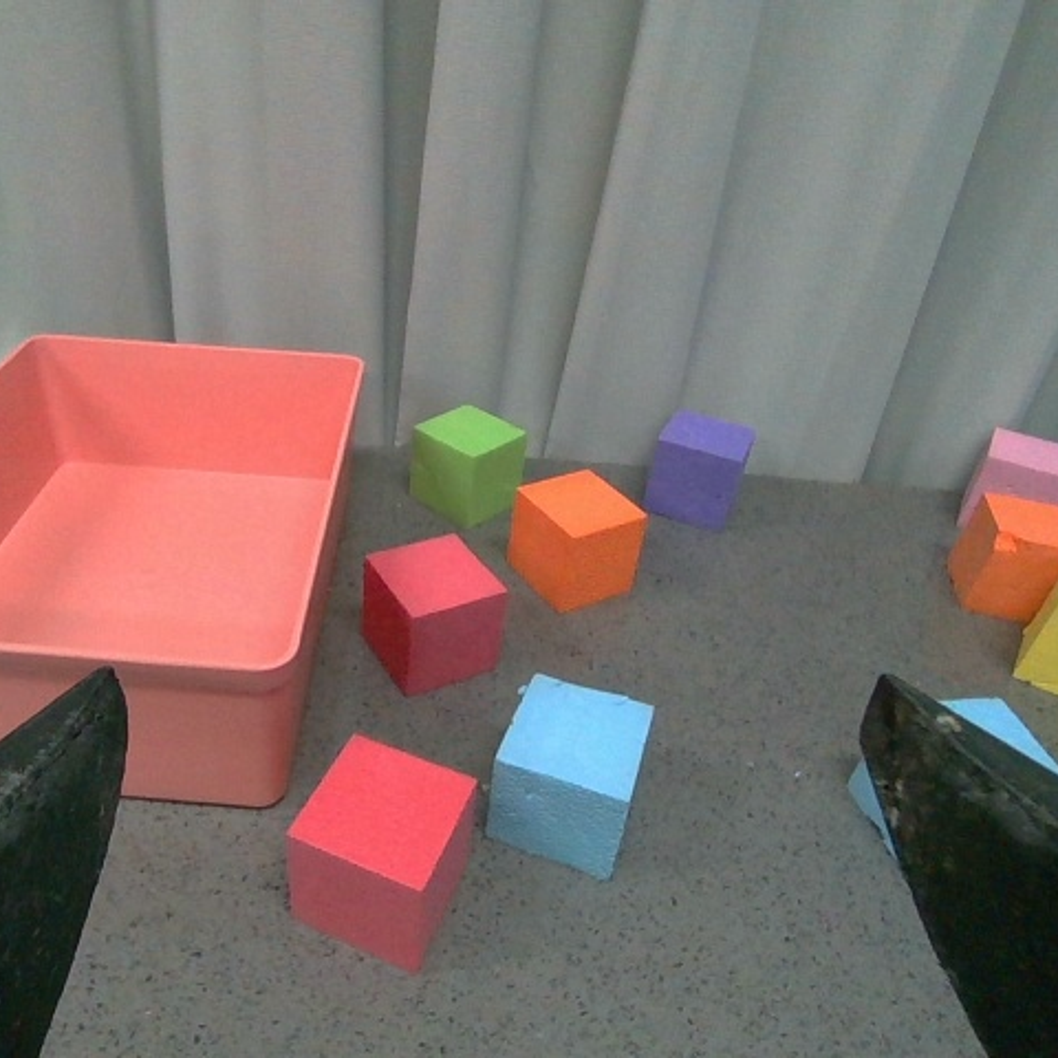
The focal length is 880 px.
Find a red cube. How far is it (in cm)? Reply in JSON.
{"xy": [380, 836], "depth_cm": 34.4}
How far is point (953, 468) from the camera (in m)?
0.715
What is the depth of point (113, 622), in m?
0.527
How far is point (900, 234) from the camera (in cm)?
61.5
